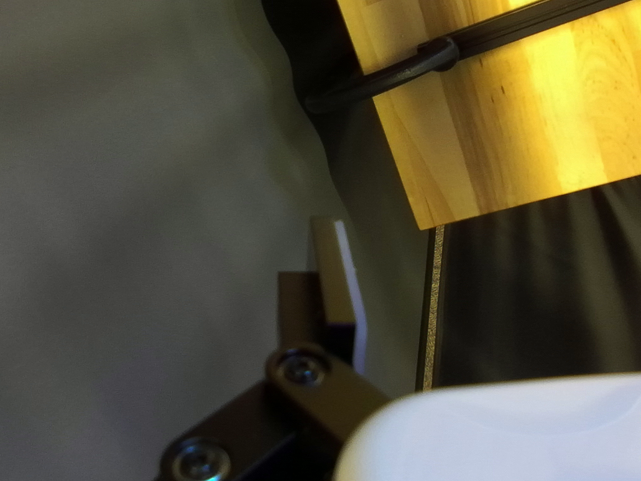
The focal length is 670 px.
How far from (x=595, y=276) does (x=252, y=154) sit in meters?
0.348

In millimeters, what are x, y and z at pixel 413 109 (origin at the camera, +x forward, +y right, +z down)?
(581, 79, -113)

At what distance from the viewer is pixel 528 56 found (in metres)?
0.546

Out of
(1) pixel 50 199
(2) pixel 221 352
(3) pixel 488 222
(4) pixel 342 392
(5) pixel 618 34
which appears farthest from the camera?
(3) pixel 488 222

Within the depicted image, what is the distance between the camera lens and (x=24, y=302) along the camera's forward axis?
30.8cm

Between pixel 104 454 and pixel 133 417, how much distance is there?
0.027 metres

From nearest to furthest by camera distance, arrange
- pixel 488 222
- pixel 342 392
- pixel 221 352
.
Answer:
pixel 342 392
pixel 221 352
pixel 488 222

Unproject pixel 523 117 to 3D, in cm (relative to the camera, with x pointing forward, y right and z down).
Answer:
(56.8, 16.8, -10.2)

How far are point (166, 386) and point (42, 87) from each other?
0.610 feet

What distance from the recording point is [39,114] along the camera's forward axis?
35.6cm

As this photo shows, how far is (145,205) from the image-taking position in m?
0.410

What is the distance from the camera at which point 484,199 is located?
606 mm

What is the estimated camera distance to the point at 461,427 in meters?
0.075

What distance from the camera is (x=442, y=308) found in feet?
2.216

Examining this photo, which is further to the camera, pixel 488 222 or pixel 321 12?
pixel 488 222

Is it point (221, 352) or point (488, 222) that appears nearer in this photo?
point (221, 352)

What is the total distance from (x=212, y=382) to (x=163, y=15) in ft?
0.926

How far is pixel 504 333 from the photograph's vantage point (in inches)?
25.04

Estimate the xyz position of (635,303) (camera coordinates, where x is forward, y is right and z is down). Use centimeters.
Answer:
(61.8, 27.9, 5.7)

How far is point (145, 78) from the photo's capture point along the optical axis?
453 millimetres

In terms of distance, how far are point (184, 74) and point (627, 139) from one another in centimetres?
36.0

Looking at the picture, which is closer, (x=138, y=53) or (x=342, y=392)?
(x=342, y=392)

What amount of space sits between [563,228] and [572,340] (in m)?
0.134
